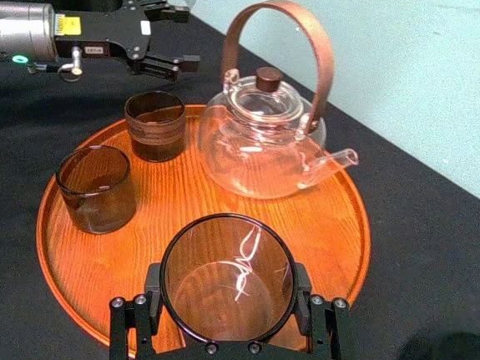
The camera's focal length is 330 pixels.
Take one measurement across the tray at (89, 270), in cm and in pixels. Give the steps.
Actual size ~ 32.6 cm
Opposite edges: (36, 243), (357, 189)
Apparent size = sqrt((357 - 36)**2 + (243 - 189)**2) = 326 px
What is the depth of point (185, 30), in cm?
70.9
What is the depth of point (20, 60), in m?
0.33
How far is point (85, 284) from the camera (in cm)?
28.2
